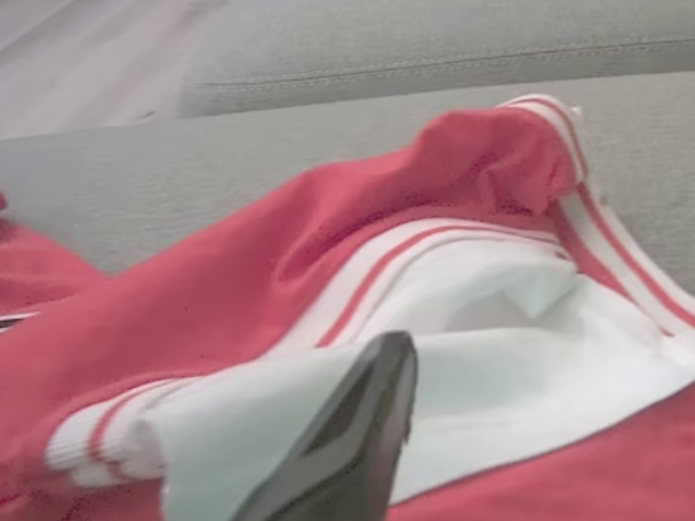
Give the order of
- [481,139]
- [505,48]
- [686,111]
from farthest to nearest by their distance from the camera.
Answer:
[505,48] > [686,111] > [481,139]

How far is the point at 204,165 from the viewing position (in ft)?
1.189

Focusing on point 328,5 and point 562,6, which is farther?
point 328,5

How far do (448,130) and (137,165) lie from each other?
20.1 centimetres

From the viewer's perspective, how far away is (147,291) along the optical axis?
205 millimetres

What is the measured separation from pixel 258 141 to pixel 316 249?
0.578ft

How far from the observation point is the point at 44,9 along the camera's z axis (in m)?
2.353

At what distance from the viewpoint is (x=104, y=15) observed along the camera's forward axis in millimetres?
2166

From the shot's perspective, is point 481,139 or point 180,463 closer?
point 180,463

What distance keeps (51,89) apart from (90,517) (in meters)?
1.739

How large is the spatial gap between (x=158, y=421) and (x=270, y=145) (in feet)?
0.792

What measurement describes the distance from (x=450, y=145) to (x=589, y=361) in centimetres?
7.9

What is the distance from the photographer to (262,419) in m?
0.148

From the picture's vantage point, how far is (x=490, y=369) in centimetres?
17.5

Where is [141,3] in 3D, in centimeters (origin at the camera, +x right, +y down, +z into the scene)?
(-52.8, -68.3, 221.1)

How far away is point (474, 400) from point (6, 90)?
182.7 cm

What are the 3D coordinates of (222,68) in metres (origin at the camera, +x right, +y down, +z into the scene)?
(-0.092, -0.147, 0.622)

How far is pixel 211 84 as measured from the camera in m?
0.617

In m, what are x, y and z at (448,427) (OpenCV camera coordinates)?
(0.021, 0.037, 0.161)

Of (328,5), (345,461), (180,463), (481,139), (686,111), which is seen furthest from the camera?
(328,5)

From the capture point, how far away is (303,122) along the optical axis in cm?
39.6

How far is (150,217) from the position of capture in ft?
1.070

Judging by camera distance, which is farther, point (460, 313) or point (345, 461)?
point (460, 313)
